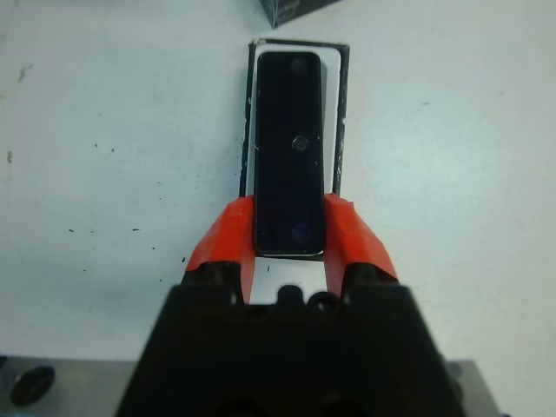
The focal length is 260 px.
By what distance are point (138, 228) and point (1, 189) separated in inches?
3.23

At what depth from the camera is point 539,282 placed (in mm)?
152

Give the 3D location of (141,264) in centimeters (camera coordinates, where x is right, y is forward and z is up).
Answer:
(-8.2, 14.6, -2.2)

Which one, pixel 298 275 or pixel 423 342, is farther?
pixel 298 275

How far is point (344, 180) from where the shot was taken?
149 mm

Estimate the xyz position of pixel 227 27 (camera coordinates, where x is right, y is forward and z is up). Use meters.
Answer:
(-0.034, 0.147, 0.113)

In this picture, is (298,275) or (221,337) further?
(298,275)

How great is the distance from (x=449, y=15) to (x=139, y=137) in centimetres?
19.5

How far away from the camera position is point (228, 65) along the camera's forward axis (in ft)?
0.482

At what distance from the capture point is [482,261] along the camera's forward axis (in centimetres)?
15.1

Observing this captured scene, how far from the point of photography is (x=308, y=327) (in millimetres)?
54

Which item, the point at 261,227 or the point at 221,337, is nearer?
the point at 221,337

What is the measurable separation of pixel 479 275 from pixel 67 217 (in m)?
0.239

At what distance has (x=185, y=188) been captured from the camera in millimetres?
147

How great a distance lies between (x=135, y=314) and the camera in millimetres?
146

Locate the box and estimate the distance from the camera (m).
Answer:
(340, 104), 0.127 m

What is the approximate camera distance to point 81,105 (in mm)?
144

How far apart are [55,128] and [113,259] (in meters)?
0.081
